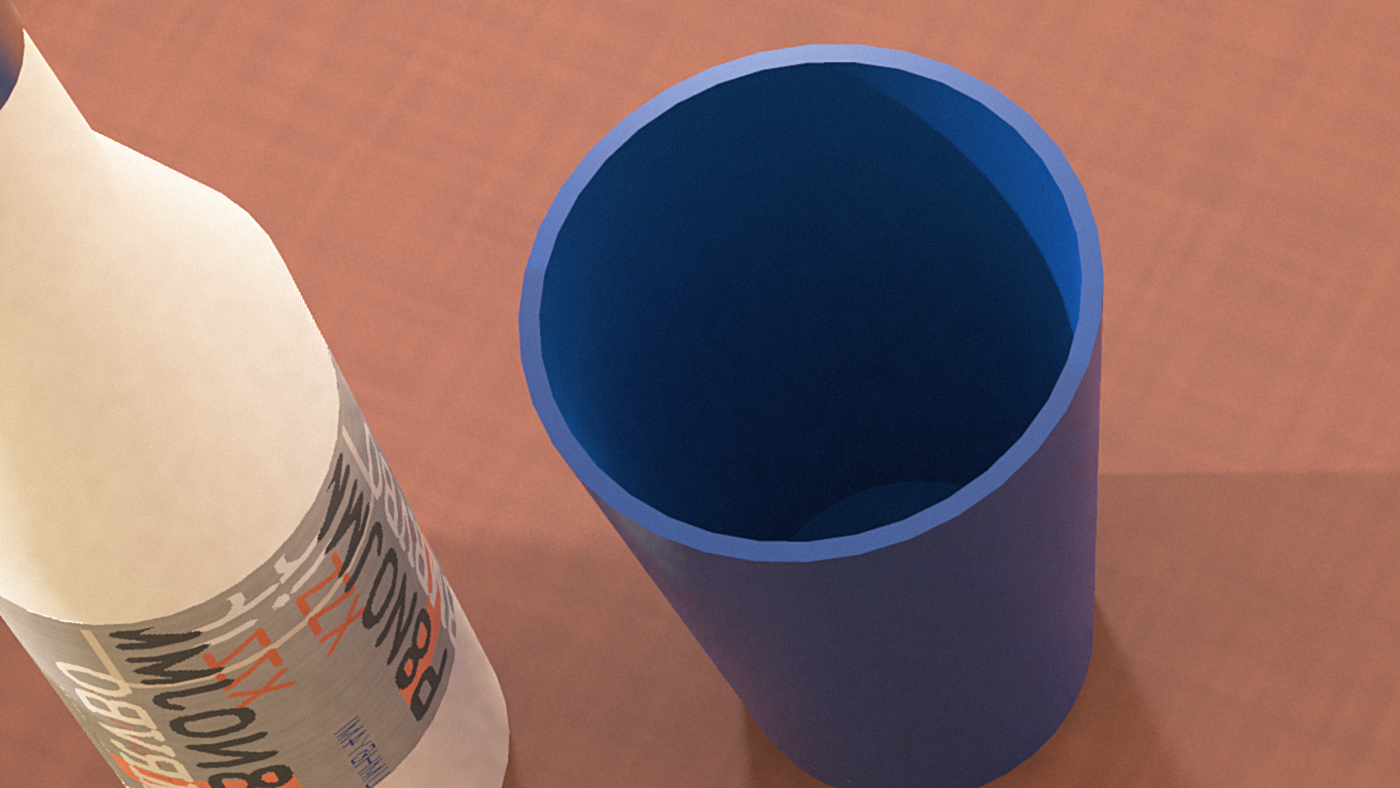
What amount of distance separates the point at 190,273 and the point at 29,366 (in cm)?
2.6

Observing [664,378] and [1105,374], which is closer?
[664,378]

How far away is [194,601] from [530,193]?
177mm

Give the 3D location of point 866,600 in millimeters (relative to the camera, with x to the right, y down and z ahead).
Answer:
(23, 29, 633)

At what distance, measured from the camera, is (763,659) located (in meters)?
0.66

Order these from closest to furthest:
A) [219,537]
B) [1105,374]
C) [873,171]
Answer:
[219,537]
[873,171]
[1105,374]

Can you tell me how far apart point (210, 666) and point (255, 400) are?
0.05 meters

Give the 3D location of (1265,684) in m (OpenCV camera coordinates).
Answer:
(0.090, 0.046, 0.720)

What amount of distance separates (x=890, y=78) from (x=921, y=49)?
5.31 inches

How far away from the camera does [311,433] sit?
627 millimetres

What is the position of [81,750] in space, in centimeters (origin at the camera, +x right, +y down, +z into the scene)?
(-10.2, 5.9, 75.2)

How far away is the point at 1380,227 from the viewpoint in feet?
2.48

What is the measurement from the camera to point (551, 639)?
29.38 inches

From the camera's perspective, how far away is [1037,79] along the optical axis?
780 millimetres

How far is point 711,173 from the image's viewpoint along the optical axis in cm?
67.0

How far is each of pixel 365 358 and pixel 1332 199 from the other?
16.6cm

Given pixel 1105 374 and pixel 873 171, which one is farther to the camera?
pixel 1105 374

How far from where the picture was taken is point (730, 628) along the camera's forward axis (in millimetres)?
655

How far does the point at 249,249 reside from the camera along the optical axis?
0.62 m

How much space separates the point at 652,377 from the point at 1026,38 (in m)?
0.13

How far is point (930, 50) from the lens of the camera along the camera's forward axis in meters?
0.79

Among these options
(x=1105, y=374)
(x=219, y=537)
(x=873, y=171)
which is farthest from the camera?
(x=1105, y=374)
